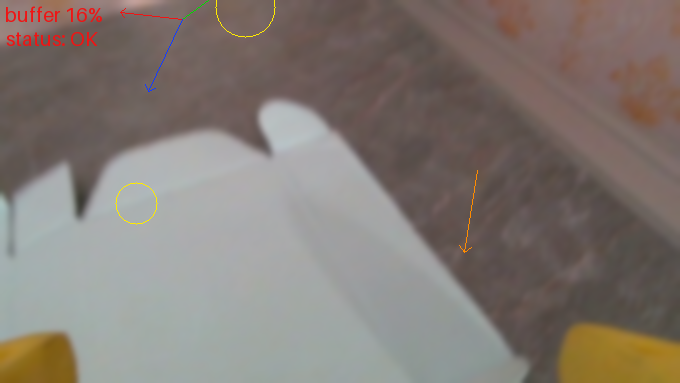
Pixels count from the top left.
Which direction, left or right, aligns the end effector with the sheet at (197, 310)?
Left
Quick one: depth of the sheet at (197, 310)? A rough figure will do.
206 millimetres
